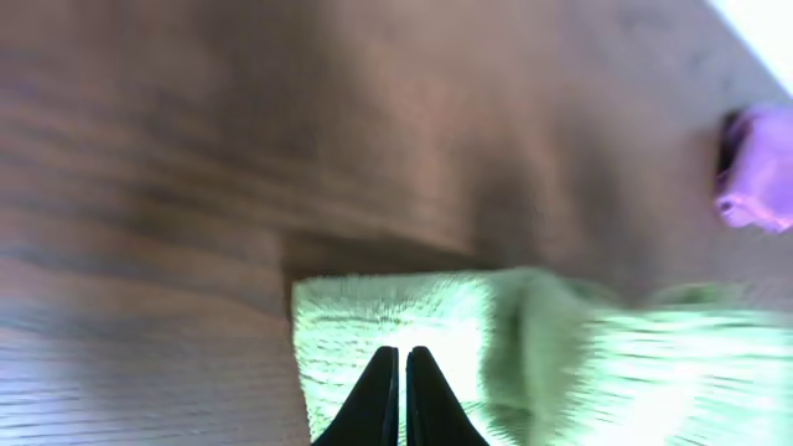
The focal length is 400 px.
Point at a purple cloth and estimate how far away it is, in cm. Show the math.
Location: (756, 197)
Edge pixels: (754, 109), (754, 223)
Span in the image = 223 - 109 = 114 px
Real span: about 12.6 cm
Distance = focal length * real span / span in the image = 400 * 12.6 / 114 = 44.2 cm
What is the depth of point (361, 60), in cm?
18.9
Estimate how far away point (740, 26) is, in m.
0.495
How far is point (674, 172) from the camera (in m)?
0.378
